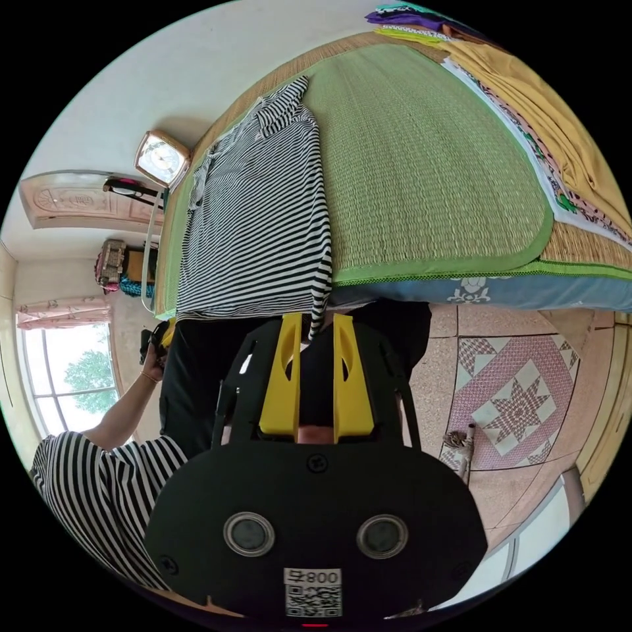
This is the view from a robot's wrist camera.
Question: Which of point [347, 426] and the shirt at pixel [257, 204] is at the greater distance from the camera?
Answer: shirt at pixel [257, 204]

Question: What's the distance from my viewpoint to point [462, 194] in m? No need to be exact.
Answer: 0.12

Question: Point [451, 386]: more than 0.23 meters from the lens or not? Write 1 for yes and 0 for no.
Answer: 1

